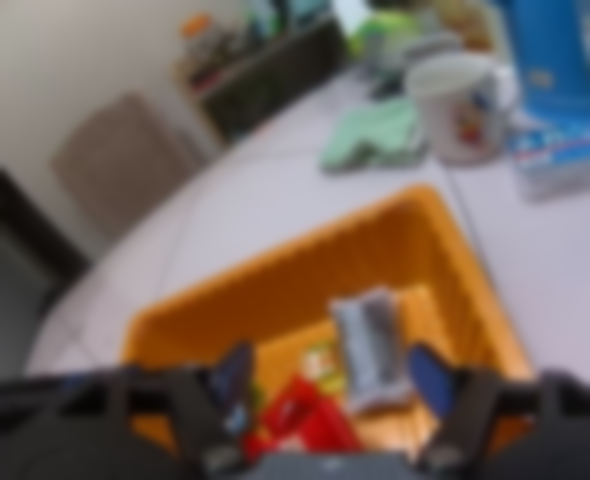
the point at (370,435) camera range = 20.4 cm
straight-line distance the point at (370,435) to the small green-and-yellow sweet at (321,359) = 6.5 cm
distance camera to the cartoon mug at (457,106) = 28.2 cm
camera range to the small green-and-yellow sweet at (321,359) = 24.9 cm
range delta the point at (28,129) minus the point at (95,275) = 51.3 cm
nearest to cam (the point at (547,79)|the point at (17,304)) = The point at (547,79)
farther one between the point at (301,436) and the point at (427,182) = The point at (427,182)
